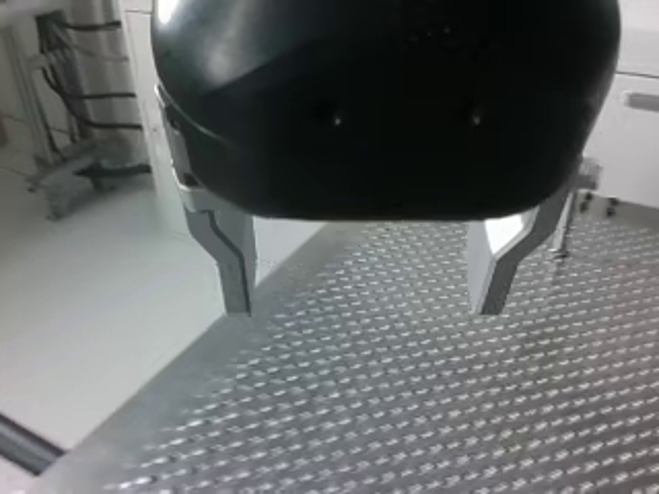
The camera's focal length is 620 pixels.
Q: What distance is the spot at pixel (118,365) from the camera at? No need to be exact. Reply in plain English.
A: About 154 centimetres.
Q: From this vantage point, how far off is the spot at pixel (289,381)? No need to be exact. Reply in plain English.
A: It's roughly 52 centimetres from the lens.
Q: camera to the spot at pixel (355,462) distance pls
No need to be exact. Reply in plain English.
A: Close to 45 centimetres.
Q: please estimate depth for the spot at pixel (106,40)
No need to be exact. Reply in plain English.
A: About 206 centimetres.
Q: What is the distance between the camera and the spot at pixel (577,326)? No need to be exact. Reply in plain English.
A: Its depth is about 58 centimetres.
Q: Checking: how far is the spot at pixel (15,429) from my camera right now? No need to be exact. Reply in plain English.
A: Close to 51 centimetres.
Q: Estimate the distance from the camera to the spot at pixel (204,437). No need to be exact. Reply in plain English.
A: Roughly 47 centimetres.
